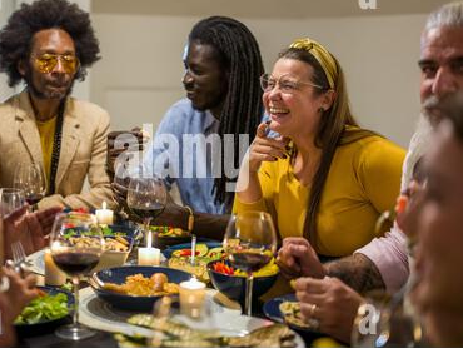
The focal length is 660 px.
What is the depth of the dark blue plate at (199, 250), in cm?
209.0
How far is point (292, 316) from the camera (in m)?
1.444
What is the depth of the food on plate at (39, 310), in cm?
141.3
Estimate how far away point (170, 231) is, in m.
2.238
